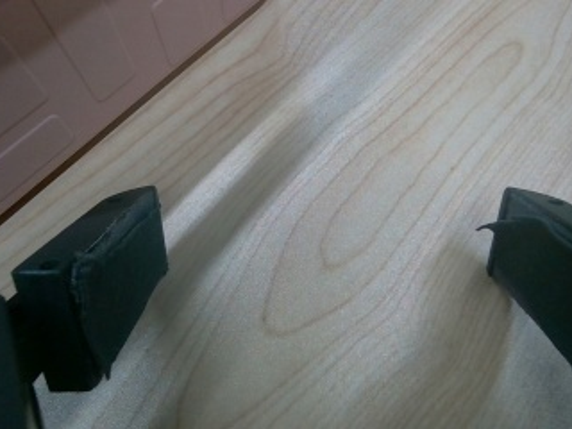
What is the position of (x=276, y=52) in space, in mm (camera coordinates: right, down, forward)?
(-3, -54, 129)

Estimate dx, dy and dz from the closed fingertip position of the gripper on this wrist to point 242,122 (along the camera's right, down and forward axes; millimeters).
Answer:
(-21, -23, 10)

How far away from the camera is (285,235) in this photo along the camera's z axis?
0.103 meters

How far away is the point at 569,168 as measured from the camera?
0.109 meters

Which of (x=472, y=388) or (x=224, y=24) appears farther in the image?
(x=224, y=24)

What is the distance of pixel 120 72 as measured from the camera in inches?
4.11

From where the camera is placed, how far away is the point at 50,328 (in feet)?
0.201

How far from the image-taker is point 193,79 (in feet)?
0.410

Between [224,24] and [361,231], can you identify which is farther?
[224,24]

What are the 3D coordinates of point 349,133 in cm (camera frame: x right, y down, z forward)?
(1.9, -2.4, 11.6)

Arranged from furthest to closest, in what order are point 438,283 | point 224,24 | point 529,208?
point 224,24
point 438,283
point 529,208

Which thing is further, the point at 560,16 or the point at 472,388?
the point at 560,16

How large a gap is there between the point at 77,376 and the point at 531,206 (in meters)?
0.089

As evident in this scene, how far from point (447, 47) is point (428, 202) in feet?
0.197

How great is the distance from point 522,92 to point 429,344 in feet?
0.285

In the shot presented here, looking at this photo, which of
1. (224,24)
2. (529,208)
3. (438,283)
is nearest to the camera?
(529,208)

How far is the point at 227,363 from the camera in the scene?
0.297 feet

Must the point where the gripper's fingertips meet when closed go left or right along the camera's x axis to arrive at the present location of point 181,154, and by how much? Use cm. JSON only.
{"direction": "left", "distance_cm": 3.9}

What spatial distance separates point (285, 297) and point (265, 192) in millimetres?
30

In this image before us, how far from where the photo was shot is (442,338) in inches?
3.59

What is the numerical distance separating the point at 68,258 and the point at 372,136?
8.6 centimetres

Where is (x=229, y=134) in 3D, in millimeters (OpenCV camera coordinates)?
(-17, -24, 116)

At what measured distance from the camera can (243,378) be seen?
0.292ft

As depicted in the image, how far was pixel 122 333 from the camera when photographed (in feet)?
0.239

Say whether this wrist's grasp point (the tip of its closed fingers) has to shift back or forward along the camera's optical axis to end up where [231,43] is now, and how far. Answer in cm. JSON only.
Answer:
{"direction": "forward", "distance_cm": 2.4}

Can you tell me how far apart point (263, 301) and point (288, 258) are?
0.041 feet

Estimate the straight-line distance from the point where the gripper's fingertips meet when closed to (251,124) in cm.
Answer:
3.1
